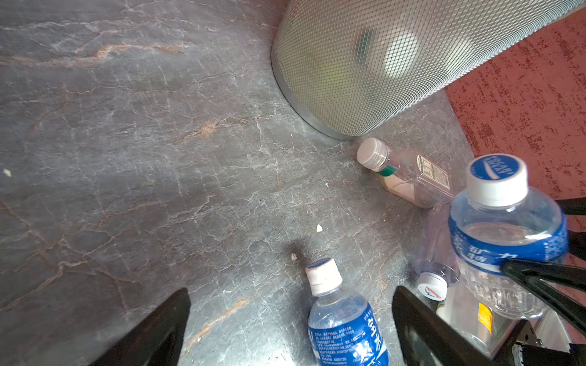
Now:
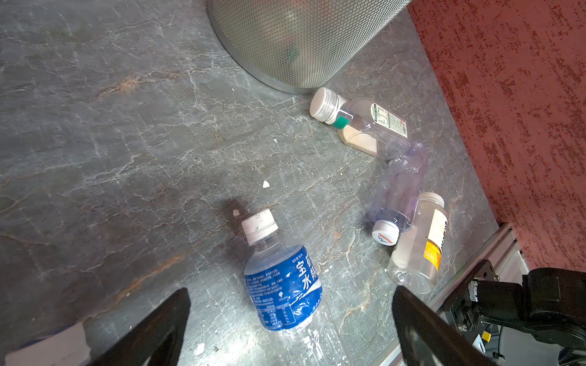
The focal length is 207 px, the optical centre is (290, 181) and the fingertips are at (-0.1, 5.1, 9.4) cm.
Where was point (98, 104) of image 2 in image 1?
[183, 146]
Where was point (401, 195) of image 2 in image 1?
[445, 247]
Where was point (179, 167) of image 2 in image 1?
[246, 208]
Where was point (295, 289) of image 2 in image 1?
[369, 350]
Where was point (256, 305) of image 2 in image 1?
[324, 362]
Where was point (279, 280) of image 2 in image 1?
[353, 339]
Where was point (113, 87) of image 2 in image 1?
[196, 131]
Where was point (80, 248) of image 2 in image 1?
[161, 287]
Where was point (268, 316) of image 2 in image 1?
out of view
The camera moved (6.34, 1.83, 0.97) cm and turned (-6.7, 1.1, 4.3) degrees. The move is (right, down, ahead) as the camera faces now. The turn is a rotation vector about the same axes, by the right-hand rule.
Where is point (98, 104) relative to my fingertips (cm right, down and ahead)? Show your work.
Same point in image 1: (183, 146)
Lens distortion: small
Without the rotation = (183, 146) rotated by (6.7, -1.1, -4.3) degrees = (172, 129)
Disparity in x = 172 − 98 = 74 px
Pixels from centre = 172 − 290 = -118 px
Depth = (focal length × move right − pixels from centre × move ahead) ÷ disparity = (207 × 6.34 − (-118) × 0.97) ÷ 74 = (1312.38 − (-114.46)) ÷ 74 = 1426.84 ÷ 74 = 19.3 cm
Right of the camera ≈ -18.1 cm
Down from the camera ≈ -6.7 cm
Offset = (right, down, depth) − fingertips = (-18.1, -6.7, 19.3) − (-0.1, 5.1, 9.4) = (-18.0, -11.8, 9.9) cm
Between the fingers? no
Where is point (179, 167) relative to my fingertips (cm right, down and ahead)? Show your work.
Same point in image 1: (246, 208)
Lens distortion: small
Without the rotation = (246, 208) rotated by (6.7, -1.1, -4.3) degrees = (243, 187)
Disparity in x = 243 − 179 = 64 px
Pixels from centre = 243 − 290 = -47 px
Depth = (focal length × move right − pixels from centre × move ahead) ÷ disparity = (207 × 6.34 − (-47) × 0.97) ÷ 64 = (1312.38 − (-45.59)) ÷ 64 = 1357.97 ÷ 64 = 21.2 cm
Right of the camera = (x − centre x) × depth ÷ focal length = (179 − 290) × 21.2 ÷ 207 = -11.4 cm
Down from the camera = (y − centre y) × depth ÷ focal length = (167 − 181) × 21.2 ÷ 207 = -1.4 cm
Offset = (right, down, depth) − fingertips = (-11.4, -1.4, 21.2) − (-0.1, 5.1, 9.4) = (-11.3, -6.5, 11.8) cm
Between the fingers? no
